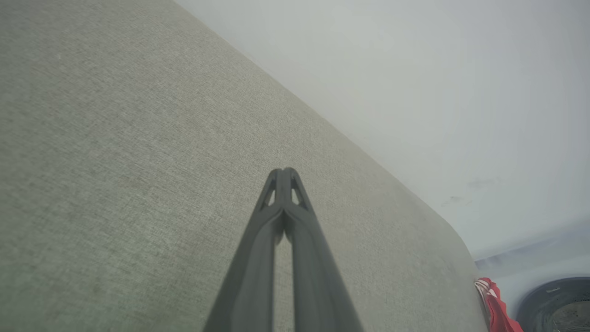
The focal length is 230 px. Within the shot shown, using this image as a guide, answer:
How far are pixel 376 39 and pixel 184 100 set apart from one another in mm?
473

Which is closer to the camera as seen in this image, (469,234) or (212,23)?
(212,23)

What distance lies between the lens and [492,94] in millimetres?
570

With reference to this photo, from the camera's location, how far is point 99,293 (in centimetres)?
11.7

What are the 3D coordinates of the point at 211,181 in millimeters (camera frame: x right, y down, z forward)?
(-71, 21, 195)

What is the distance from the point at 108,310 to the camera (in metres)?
0.116

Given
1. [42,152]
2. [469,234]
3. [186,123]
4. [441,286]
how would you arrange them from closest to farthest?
[42,152], [186,123], [441,286], [469,234]

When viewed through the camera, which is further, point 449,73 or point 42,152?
point 449,73

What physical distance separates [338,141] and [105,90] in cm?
34.2

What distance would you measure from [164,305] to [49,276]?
2.38 inches

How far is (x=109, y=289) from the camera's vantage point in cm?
12.0

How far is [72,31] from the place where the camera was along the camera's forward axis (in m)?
0.196

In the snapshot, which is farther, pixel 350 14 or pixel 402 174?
pixel 402 174

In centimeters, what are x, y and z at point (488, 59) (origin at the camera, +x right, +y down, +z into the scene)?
(46.4, -23.2, 52.0)

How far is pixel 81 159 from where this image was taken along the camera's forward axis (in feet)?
0.470

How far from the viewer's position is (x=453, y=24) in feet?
1.590

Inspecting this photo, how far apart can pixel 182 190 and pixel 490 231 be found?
47.13 inches

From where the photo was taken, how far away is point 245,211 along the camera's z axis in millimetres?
200

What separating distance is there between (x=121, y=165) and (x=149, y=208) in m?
0.037

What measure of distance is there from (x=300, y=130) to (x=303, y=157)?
0.193ft

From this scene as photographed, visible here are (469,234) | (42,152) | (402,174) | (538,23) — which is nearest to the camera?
(42,152)

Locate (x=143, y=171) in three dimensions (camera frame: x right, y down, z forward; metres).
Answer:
(-0.110, 0.010, 0.164)

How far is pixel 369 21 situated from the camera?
49.9cm
